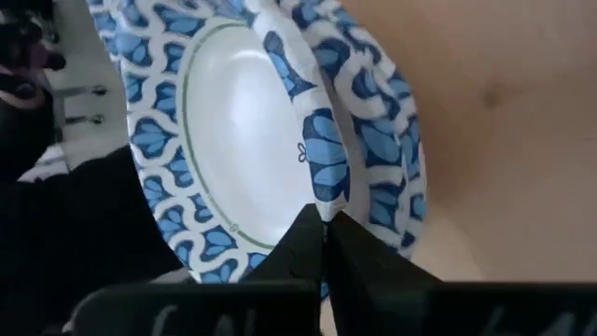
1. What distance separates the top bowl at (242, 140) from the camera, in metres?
0.174 meters
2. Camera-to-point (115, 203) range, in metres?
0.638 meters
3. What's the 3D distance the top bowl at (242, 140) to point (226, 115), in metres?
0.019 meters
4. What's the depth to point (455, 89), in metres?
0.151 meters
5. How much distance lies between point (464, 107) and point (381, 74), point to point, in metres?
0.068 meters
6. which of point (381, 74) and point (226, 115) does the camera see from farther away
point (226, 115)
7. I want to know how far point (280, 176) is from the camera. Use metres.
0.160 meters
